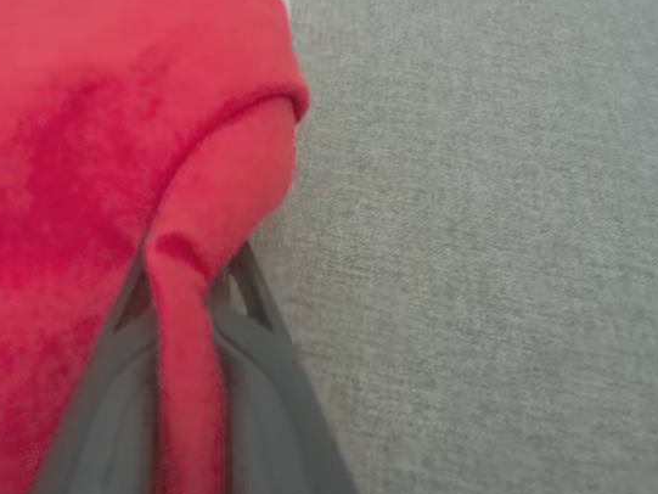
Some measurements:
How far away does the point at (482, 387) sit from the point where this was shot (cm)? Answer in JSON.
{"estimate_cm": 14}
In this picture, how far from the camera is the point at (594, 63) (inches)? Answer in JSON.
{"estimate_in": 8}
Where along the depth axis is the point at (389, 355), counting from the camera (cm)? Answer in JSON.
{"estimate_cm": 14}
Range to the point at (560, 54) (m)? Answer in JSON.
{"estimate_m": 0.21}
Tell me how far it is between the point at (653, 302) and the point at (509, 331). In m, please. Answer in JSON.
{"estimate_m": 0.04}
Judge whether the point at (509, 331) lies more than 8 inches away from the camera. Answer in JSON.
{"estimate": false}
